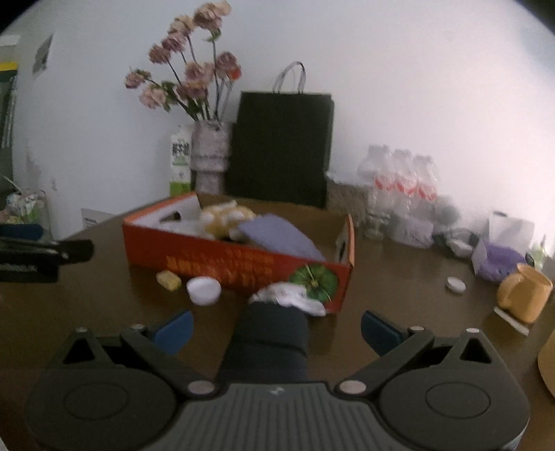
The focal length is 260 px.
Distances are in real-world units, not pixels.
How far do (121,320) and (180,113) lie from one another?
0.784 metres

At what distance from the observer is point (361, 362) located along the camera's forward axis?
23.9 cm

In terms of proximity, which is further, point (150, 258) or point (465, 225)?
point (465, 225)

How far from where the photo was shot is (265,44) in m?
0.609

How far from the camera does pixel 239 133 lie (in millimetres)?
637

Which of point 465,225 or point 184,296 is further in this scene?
point 465,225

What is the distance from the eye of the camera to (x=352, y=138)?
0.659 meters

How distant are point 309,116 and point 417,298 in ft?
1.556

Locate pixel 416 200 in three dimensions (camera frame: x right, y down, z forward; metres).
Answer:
(0.374, -0.136, 0.615)

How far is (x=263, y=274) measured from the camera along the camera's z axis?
1.008ft

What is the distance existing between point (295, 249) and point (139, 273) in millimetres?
234

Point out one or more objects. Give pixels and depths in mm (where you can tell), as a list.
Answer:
- sock (274, 333)
- cap (204, 290): 304 mm

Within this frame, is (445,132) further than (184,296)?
Yes

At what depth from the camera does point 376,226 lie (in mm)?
588

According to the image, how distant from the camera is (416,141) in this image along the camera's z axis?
0.603 metres

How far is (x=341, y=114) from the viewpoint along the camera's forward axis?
64.1cm

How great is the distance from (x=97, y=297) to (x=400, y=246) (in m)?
0.601

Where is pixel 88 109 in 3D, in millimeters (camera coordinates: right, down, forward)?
(-942, -704, 879)
